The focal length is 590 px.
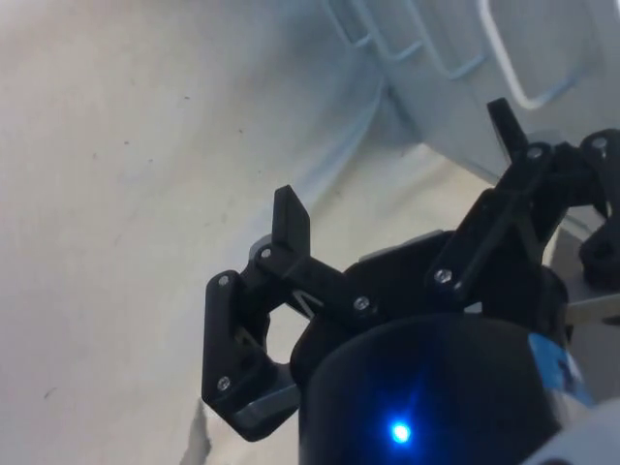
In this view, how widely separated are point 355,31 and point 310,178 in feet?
0.47

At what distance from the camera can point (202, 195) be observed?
0.55 m

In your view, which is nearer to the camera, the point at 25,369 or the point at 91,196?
the point at 91,196

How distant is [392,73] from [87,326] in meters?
0.37

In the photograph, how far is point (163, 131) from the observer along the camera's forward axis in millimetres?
516

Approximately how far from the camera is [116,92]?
1.615 feet

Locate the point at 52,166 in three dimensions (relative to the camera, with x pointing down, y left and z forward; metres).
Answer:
(-0.065, 0.218, 0.501)

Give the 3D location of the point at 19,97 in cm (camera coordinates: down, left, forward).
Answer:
(-11.6, 23.2, 47.1)

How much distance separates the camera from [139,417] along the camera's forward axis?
0.63 m

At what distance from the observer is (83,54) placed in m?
0.47

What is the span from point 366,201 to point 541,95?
326mm

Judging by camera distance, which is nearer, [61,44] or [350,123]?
[61,44]

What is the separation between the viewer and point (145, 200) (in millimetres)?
537

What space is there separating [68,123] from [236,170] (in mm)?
148

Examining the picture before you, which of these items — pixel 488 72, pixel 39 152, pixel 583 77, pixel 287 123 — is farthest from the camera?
pixel 287 123

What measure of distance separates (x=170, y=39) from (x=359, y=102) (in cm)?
18.1

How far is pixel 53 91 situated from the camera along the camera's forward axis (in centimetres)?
47.7

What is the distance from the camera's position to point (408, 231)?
64.4 centimetres

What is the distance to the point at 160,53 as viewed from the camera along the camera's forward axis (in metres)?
0.49

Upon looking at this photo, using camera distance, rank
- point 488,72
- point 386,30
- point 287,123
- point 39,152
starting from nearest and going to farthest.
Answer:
point 488,72, point 386,30, point 39,152, point 287,123

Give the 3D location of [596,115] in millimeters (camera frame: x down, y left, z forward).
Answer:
(-57, -128, 267)

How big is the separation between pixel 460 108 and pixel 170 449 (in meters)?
0.48

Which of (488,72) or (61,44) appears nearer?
(488,72)
